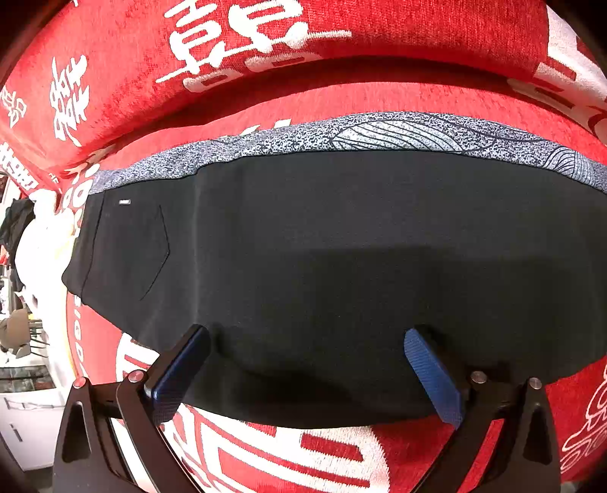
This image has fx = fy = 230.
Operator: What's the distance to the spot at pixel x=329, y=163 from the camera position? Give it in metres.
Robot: 0.135 m
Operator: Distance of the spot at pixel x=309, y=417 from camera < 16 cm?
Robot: Yes
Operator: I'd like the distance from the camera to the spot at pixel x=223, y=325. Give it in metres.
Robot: 0.135 m
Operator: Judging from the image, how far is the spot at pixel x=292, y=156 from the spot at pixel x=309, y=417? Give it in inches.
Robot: 6.4 in
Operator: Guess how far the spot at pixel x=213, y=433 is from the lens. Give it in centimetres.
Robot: 14.2 cm
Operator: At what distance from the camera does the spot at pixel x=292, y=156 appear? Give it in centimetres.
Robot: 14.4 cm
